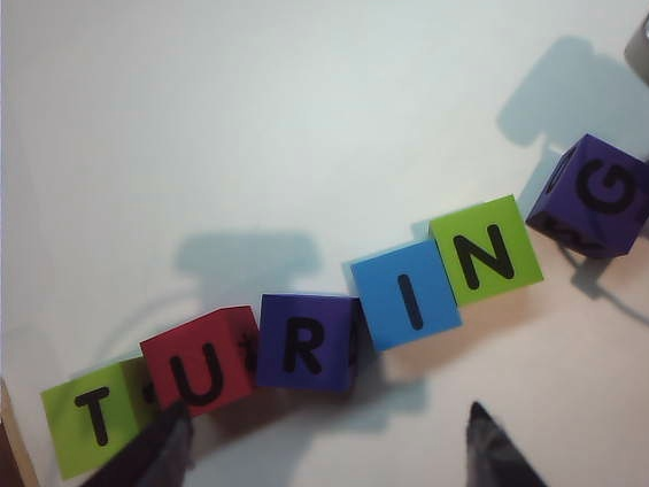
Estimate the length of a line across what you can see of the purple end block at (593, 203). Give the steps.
Physical size ≈ 6.5 cm
Edges: (569, 247), (624, 151)
Apparent size = √((624 - 569)² + (247 - 151)²) = 111 px
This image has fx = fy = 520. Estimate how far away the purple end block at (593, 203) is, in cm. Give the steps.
Depth = focal length × physical size / apparent size = 520 × 6.5 / 111 = 30.5 cm
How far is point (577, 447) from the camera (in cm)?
31.4
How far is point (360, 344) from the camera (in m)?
0.335
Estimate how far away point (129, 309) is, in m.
0.353
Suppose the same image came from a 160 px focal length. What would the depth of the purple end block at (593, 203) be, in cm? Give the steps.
Depth = focal length × physical size / apparent size = 160 × 6.5 / 111 = 9.4 cm
